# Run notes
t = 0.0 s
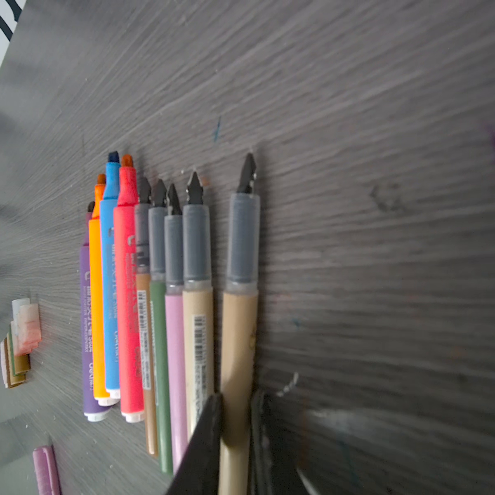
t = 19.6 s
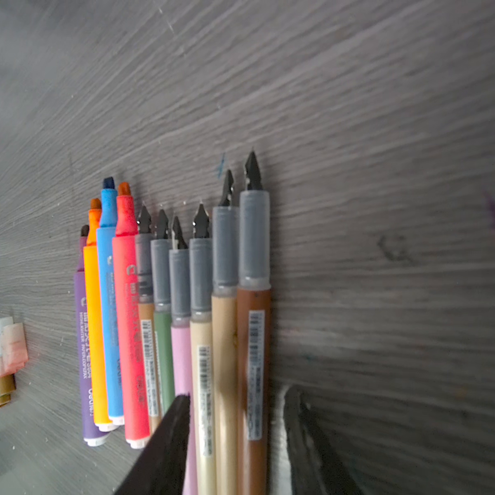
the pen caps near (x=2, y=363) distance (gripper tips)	31.1 centimeters.
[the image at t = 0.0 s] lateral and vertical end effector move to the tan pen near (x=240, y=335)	0.1 centimeters to the right; 2.2 centimeters up.
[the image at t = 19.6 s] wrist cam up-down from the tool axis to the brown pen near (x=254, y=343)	1.6 centimeters up.
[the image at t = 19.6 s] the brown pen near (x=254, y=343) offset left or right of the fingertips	0.6 centimeters to the right.
